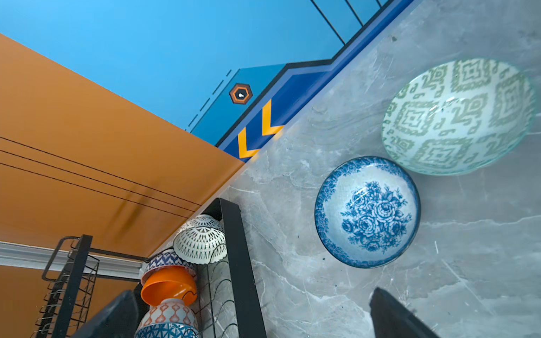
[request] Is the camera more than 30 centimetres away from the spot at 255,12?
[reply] Yep
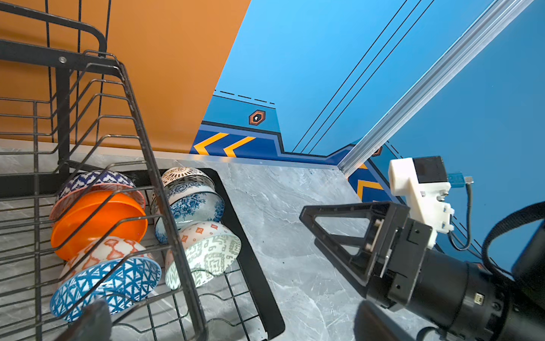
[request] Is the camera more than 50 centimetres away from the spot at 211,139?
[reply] Yep
